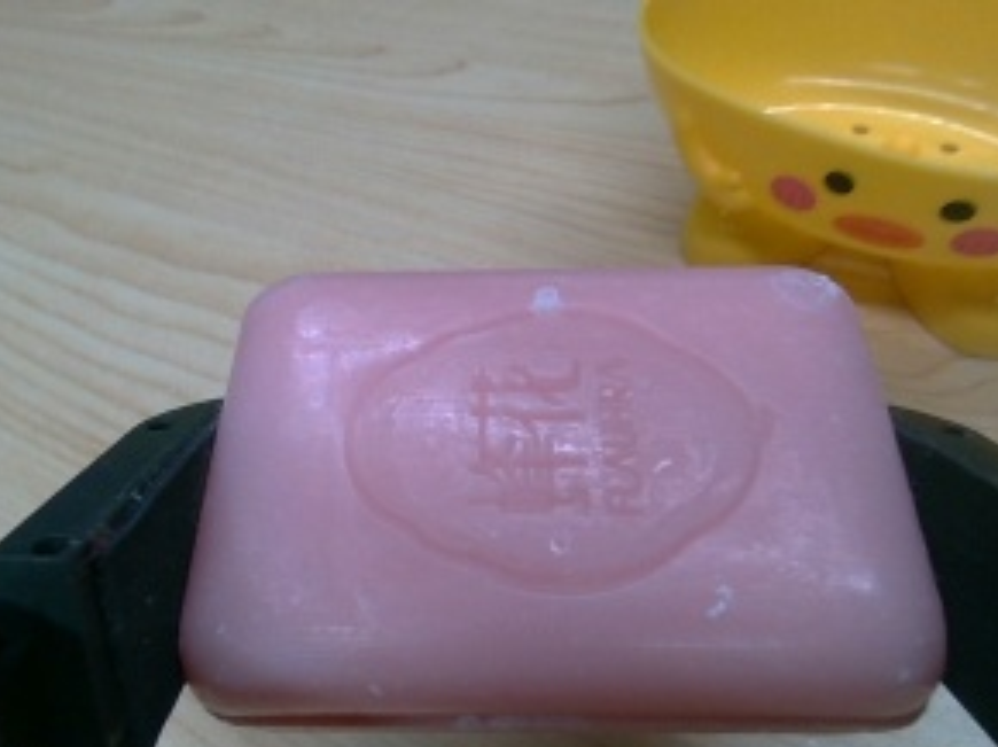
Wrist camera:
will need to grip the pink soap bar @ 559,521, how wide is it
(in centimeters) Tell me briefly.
The real width of the pink soap bar @ 559,521 is roughly 4.8 centimeters.
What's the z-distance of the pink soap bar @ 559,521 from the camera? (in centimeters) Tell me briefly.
The camera sees the pink soap bar @ 559,521 at a depth of 7.3 centimeters.
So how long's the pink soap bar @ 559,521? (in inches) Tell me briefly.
The length of the pink soap bar @ 559,521 is about 2.8 inches.
